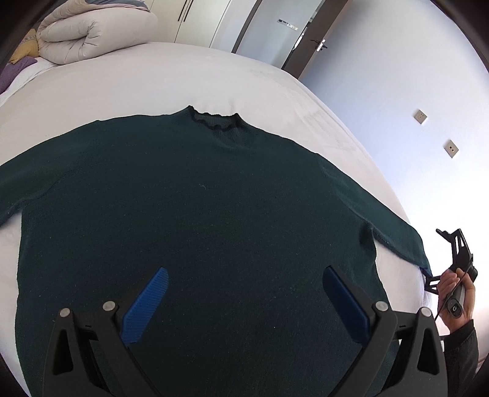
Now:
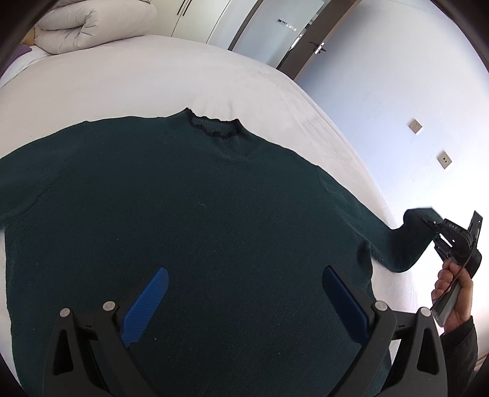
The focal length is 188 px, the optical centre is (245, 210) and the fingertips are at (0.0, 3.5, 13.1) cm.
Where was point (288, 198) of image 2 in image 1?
[285, 181]
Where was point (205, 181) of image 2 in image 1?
[205, 167]
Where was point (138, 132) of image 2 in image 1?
[145, 128]
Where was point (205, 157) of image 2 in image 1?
[206, 147]
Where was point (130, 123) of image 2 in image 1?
[137, 120]
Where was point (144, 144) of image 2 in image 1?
[150, 138]
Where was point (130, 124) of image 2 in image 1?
[138, 121]
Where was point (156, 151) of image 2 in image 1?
[160, 143]
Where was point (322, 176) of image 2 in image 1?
[322, 162]
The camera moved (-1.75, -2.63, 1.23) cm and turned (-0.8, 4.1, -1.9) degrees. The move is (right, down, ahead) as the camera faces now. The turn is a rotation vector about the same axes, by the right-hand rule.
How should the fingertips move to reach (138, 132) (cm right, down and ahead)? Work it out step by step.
In image 1: (145, 128)
Lens distortion: too large to triangulate
Depth by eye ~ 20.2 cm
Right of the camera ~ -14.0 cm
Down from the camera ~ -10.2 cm
From the fingertips = (right, down, depth) - fingertips = (-14.0, -10.2, 20.2) - (0.0, 3.5, 13.1) = (-14.0, -13.7, 7.1) cm
If I closed now, would that point be between the fingertips? no
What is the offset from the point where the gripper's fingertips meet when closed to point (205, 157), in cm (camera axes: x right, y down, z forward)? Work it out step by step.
In image 1: (206, 147)
Lens distortion: too large to triangulate
Depth by eye ~ 23.3 cm
Right of the camera ~ -5.1 cm
Down from the camera ~ -6.9 cm
From the fingertips = (right, down, depth) - fingertips = (-5.1, -6.9, 23.3) - (0.0, 3.5, 13.1) = (-5.1, -10.4, 10.2) cm
If I closed now, would that point be between the fingertips? no
